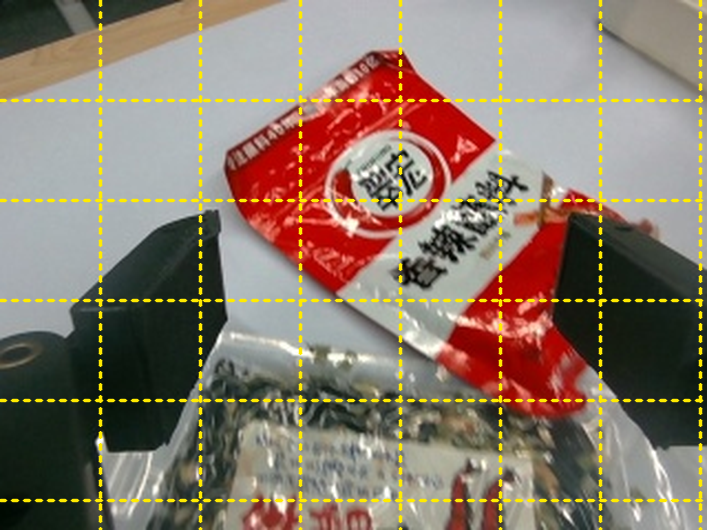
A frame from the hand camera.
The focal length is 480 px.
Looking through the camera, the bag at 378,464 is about 19.1 cm away.
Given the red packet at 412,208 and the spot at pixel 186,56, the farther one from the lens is the spot at pixel 186,56.
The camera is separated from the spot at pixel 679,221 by 28.5 cm.
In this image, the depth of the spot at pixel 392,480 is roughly 18.8 cm.
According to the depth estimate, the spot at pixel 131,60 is 33.4 cm from the camera.
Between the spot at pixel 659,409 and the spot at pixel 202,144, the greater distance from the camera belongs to the spot at pixel 202,144.
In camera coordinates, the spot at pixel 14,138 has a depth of 29.0 cm.
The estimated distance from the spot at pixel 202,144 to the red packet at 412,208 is 13.5 cm.
